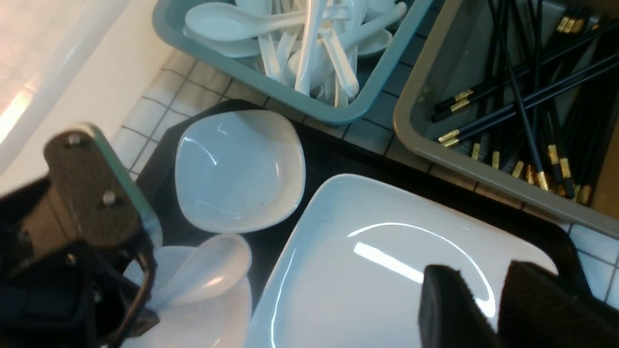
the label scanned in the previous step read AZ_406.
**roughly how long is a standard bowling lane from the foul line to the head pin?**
about 60 feet, or 18 metres

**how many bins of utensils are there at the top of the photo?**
two bins

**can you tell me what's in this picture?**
a gripper is over a dark tray holding white dishes and a white spoon, with a bin of white spoons and a bin of black chopsticks behind it on a tiled counter.

**Would you say the spot at (434, 209) sits under 0.27 m away from the camera? Answer yes or no.**
no

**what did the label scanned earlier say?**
AZ_406

**Let me know the depth of the plate at pixel (387, 270).**
0.41 m

**The tray at pixel (328, 150) is less than 0.2 m from camera, true? Answer yes or no.**
no

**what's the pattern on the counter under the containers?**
it has a grid of small white square tiles with darker lines between them.

